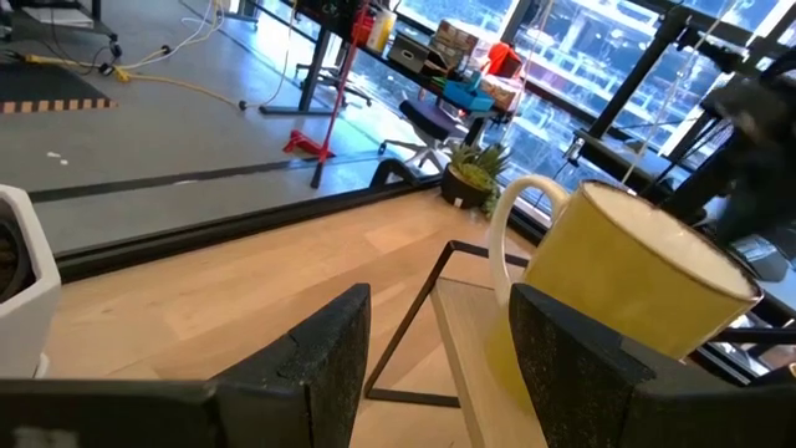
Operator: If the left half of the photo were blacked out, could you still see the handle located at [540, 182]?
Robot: yes
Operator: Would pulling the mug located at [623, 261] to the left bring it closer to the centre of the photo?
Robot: yes
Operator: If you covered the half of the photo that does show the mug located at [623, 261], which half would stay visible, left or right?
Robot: left
